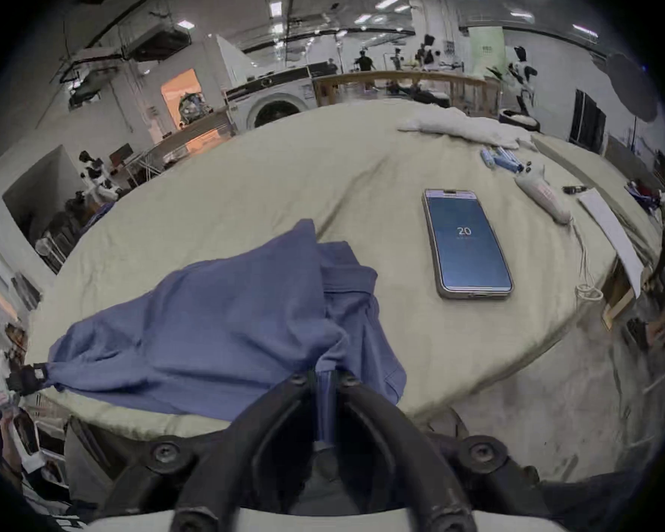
Q: What's the depth to the spot at pixel (473, 137)?
A: 35 cm
Q: Work out how far the spot at pixel (239, 354) is from the camera's viewpoint.
A: 17 cm
Q: please estimate depth for the spot at pixel (505, 344)
A: 13 cm
Q: Please compare the spot at pixel (178, 178) and the spot at pixel (324, 190) and say which is nearer to the camera.
A: the spot at pixel (324, 190)
Q: Please tell me the depth of the spot at pixel (222, 426) as seen from the camera.
A: 15 cm
